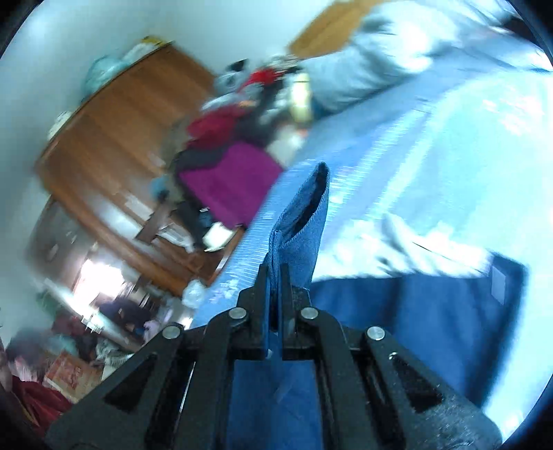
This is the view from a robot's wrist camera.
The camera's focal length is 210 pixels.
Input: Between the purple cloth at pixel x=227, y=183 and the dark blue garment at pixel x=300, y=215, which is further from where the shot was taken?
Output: purple cloth
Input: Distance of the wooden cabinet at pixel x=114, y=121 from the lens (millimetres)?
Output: 1139
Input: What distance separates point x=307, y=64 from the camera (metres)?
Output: 1.090
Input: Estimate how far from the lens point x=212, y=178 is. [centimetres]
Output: 110.3
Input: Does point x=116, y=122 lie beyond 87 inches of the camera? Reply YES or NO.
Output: NO.
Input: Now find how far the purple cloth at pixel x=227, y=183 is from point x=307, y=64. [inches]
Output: 36.5
